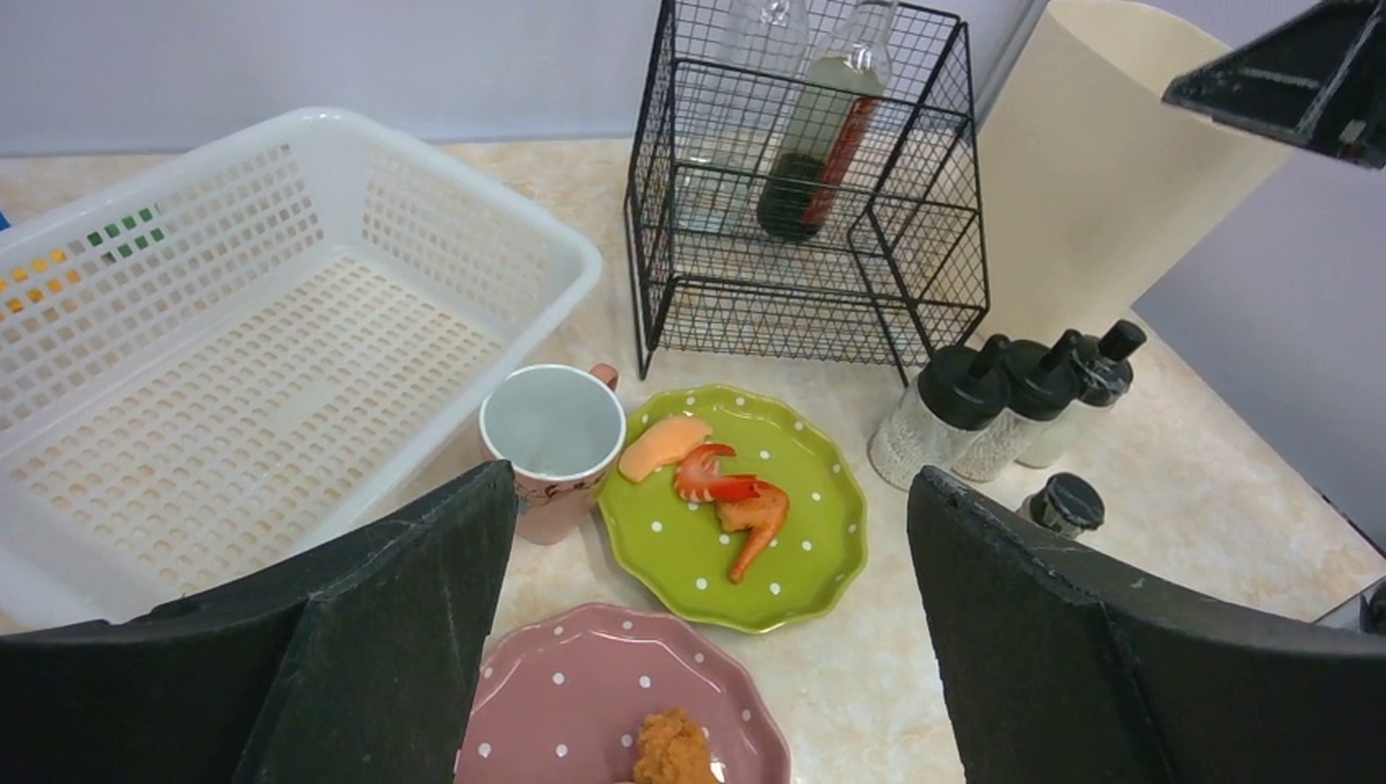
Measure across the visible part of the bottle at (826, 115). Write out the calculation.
Real size ≈ 6.1 cm
Opposite edges: (796, 103), (865, 130)
Size in pixels = √((865 - 796)² + (130 - 103)²) = 74 px
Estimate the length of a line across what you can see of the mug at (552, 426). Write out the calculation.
Real size ≈ 10.4 cm
Opposite edges: (541, 364), (571, 529)
Size in pixels = √((571 - 541)² + (529 - 364)²) = 168 px
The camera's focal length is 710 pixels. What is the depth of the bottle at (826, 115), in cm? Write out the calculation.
Depth = focal length · real size / size in pixels = 710 · 6.1 / 74 = 58.5 cm
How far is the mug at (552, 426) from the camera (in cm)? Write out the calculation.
Depth = focal length · real size / size in pixels = 710 · 10.4 / 168 = 44.0 cm
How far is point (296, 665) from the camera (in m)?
0.07
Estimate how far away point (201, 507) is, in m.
0.42
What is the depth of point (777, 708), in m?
0.43
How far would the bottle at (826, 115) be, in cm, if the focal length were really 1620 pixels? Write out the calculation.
Depth = focal length · real size / size in pixels = 1620 · 6.1 / 74 = 133.5 cm
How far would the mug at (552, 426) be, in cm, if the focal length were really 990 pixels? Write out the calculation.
Depth = focal length · real size / size in pixels = 990 · 10.4 / 168 = 61.3 cm
